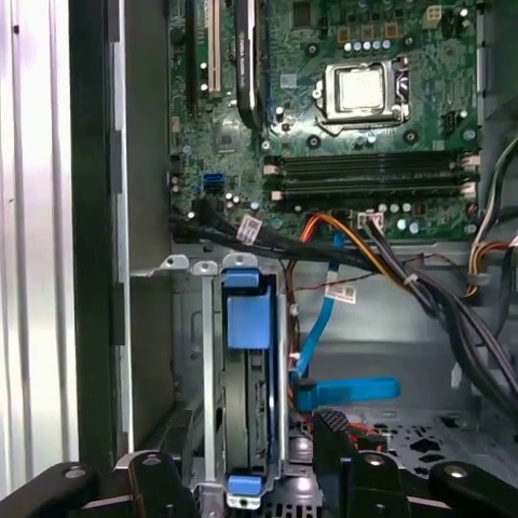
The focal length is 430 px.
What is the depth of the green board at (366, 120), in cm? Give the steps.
Physical span ≈ 24.4 cm
Edge pixels: (171, 120), (477, 120)
Apparent span = 477 − 171 = 306 px
Depth = focal length × physical span ÷ apparent span = 430 × 24.4 ÷ 306 = 34.3 cm
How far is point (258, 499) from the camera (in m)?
0.22
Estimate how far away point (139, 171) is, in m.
0.28
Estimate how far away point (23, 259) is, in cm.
41.3
